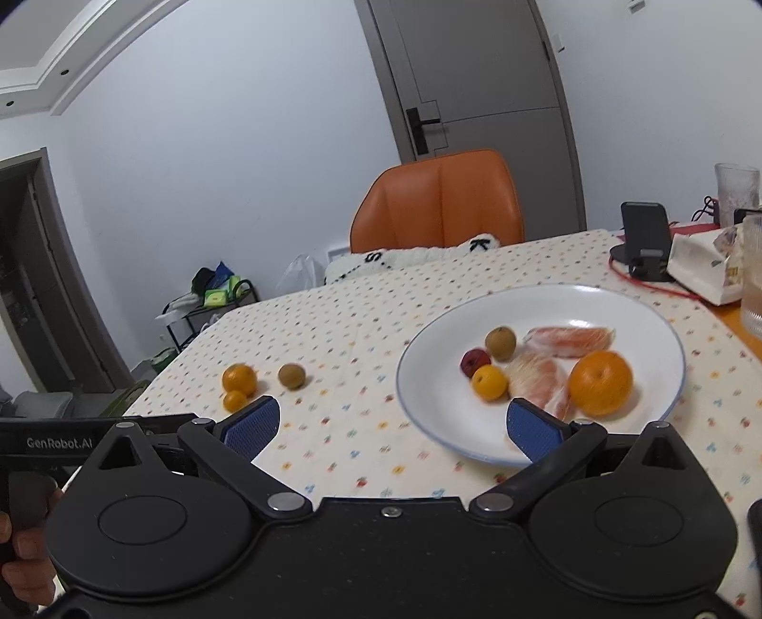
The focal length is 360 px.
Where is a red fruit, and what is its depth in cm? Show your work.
Position in the image: (477, 357)
Opposite edges: (461, 370), (486, 352)
Apparent span = √((486 - 461)² + (370 - 352)²) = 31 px
Physical span ≈ 2.3 cm
Distance = focal length · physical span / apparent span = 360 · 2.3 / 31 = 26.7 cm
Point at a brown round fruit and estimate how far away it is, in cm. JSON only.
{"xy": [292, 374], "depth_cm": 33.4}
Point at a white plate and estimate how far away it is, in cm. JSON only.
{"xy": [437, 398], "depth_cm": 25.0}
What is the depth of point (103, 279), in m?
2.069
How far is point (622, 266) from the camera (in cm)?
38.0
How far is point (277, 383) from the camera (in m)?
0.358
